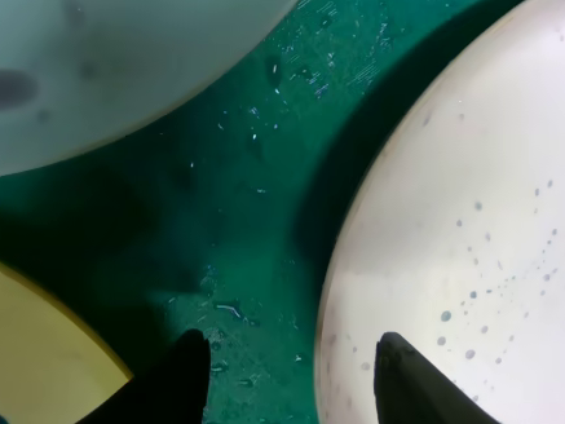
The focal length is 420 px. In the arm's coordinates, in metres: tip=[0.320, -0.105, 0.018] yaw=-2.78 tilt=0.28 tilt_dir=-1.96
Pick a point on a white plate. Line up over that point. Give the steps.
White plate: at (521, 207)
Where the gripper would land: (274, 305)
Error right in the picture ≈ 0.071 m
Error up in the picture ≈ 0.026 m
Picture right, in the arm's axes = (cos(yaw), sin(yaw)) = (cos(-2.78), sin(-2.78)) = (-0.935, -0.354)
Picture up, in the arm's axes = (-sin(yaw), cos(yaw)) = (0.354, -0.935)
Move = error right · picture right + error up · picture up = 0.071 · (-0.935, -0.354) + 0.026 · (0.354, -0.935) = (-0.057, -0.049) m
New position = tip + move = (0.320, -0.105) + (-0.057, -0.049) = (0.263, -0.154) m
Distance to move = √((-0.057)² + (-0.049)²) = 0.075 m
Lined up already (within 0.02 m)? 0.075 ≥ 0.02, so no
